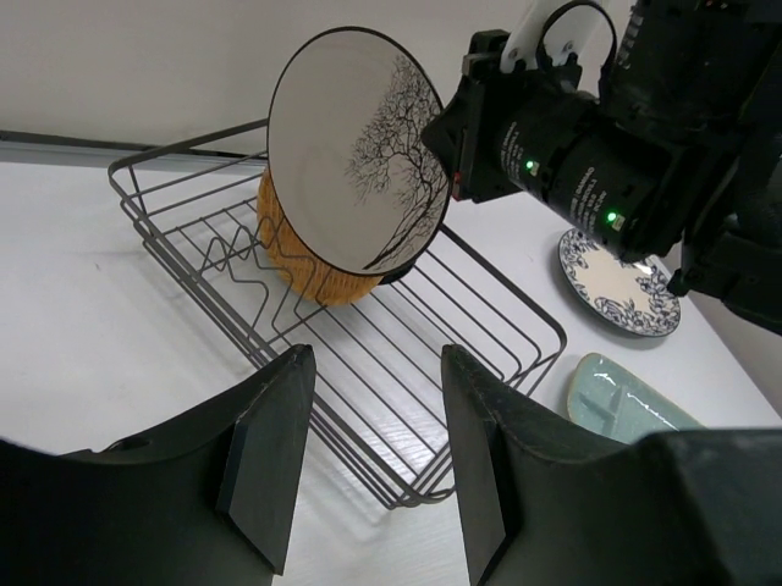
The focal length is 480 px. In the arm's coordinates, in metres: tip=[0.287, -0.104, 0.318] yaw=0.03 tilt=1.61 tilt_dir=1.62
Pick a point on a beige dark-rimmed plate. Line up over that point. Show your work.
Beige dark-rimmed plate: pixel (354, 147)
Going straight down, the gripper lands at: (262, 569)
Error right in the picture ≈ 0.006 m
Error up in the picture ≈ 0.294 m
Picture right, in the arm's axes = (cos(yaw), sin(yaw)) = (cos(0.03), sin(0.03)) = (1.000, 0.030)
Picture up, in the arm's axes = (-sin(yaw), cos(yaw)) = (-0.030, 1.000)
Move = error right × picture right + error up × picture up = 0.006 × (1.000, 0.030) + 0.294 × (-0.030, 1.000) = (-0.003, 0.294) m
Goal = tip + move = (0.287, -0.104) + (-0.003, 0.294) = (0.284, 0.190) m
Length of the move = √((-0.003)² + 0.294²) = 0.294 m
Lined up already (within 0.02 m)? 0.294 ≥ 0.02, so no
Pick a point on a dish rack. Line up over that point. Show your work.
Dish rack: pixel (367, 366)
Going straight down, the gripper lands at: (262, 569)
Error right in the picture ≈ 0.074 m
Error up in the picture ≈ 0.196 m
Picture right, in the arm's axes = (cos(yaw), sin(yaw)) = (cos(0.03), sin(0.03)) = (1.000, 0.030)
Picture up, in the arm's axes = (-sin(yaw), cos(yaw)) = (-0.030, 1.000)
Move = error right × picture right + error up × picture up = 0.074 × (1.000, 0.030) + 0.196 × (-0.030, 1.000) = (0.068, 0.198) m
Goal = tip + move = (0.287, -0.104) + (0.068, 0.198) = (0.355, 0.094) m
Length of the move = √(0.068² + 0.198²) = 0.209 m
Lined up already (within 0.02 m)? 0.209 ≥ 0.02, so no
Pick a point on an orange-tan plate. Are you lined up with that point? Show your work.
Orange-tan plate: pixel (312, 275)
Going straight down, the gripper lands at: (262, 569)
Error right in the picture ≈ 0.000 m
Error up in the picture ≈ 0.273 m
Picture right, in the arm's axes = (cos(yaw), sin(yaw)) = (cos(0.03), sin(0.03)) = (1.000, 0.030)
Picture up, in the arm's axes = (-sin(yaw), cos(yaw)) = (-0.030, 1.000)
Move = error right × picture right + error up × picture up = 0.000 × (1.000, 0.030) + 0.273 × (-0.030, 1.000) = (-0.008, 0.273) m
Goal = tip + move = (0.287, -0.104) + (-0.008, 0.273) = (0.279, 0.169) m
Length of the move = √((-0.008)² + 0.273²) = 0.273 m
Lined up (within 0.02 m)? 0.273 ≥ 0.02, so no
